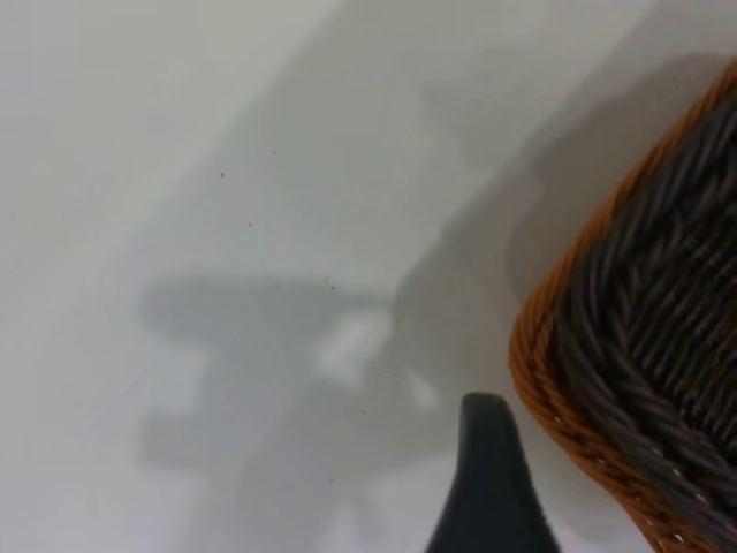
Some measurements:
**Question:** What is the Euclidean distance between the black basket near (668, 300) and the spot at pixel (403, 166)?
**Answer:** 15 centimetres

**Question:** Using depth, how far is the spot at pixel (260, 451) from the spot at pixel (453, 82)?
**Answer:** 22 centimetres

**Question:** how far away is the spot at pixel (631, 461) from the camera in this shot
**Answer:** 28 centimetres

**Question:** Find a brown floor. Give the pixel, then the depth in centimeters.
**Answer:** can't see any brown floor

